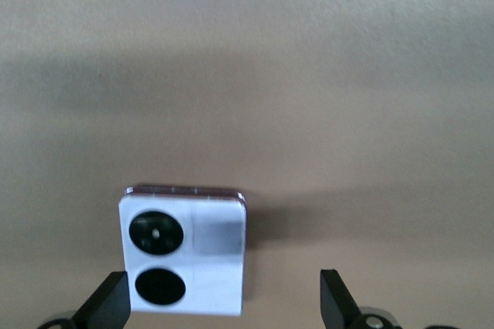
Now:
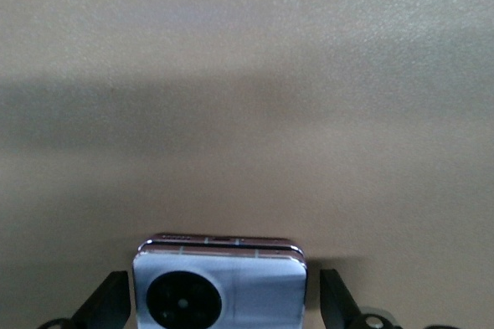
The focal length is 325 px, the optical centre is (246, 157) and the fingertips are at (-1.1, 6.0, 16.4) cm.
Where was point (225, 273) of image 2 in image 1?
[185, 212]
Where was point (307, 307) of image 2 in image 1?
[251, 241]
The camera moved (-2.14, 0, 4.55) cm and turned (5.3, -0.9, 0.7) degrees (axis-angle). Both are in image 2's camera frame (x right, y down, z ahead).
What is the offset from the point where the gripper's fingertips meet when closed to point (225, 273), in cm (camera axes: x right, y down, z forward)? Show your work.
Match in image 1: (185, 212)
Lens distortion: small
Without the rotation = (185, 212) rotated by (-5.3, 0.9, -0.7) degrees = (190, 244)
Disparity in x = 190 - 225 = -35 px
Pixels from centre = 190 - 246 = -56 px
Depth = (focal length × move right - pixels from centre × move ahead) / disparity = (325 × (-2.14) - (-56) × 4.55) / (-35) = (-695.5 - (-254.8)) / (-35) = -440.7 / (-35) = 12.6 cm
Right of the camera = (x - centre x) × depth / focal length = (225 - 246) × 12.6 / 325 = -0.8 cm
Down from the camera = (y - centre y) × depth / focal length = (273 - 157) × 12.6 / 325 = 4.5 cm
From the fingertips = (right, down, depth) - fingertips = (-0.8, 4.5, 12.6) - (-1.1, 6.0, 16.4) = (0.3, -1.5, -3.8) cm
Is that point where the fingertips would close? no
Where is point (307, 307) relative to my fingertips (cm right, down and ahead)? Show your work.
Match in image 1: (251, 241)
Lens distortion: small
Without the rotation = (251, 241) rotated by (-5.3, 0.9, -0.7) degrees = (258, 274)
Disparity in x = 258 - 307 = -49 px
Pixels from centre = 258 - 246 = 12 px
Depth = (focal length × move right - pixels from centre × move ahead) / disparity = (325 × (-2.14) - 12 × 4.55) / (-49) = (-695.5 - 54.6) / (-49) = -750.1 / (-49) = 15.3 cm
Right of the camera = (x - centre x) × depth / focal length = (307 - 246) × 15.3 / 325 = 2.9 cm
Down from the camera = (y - centre y) × depth / focal length = (307 - 157) × 15.3 / 325 = 7.1 cm
From the fingertips = (right, down, depth) - fingertips = (2.9, 7.1, 15.3) - (-1.1, 6.0, 16.4) = (4.0, 1.1, -1.1) cm
Is that point where the fingertips would close? maybe
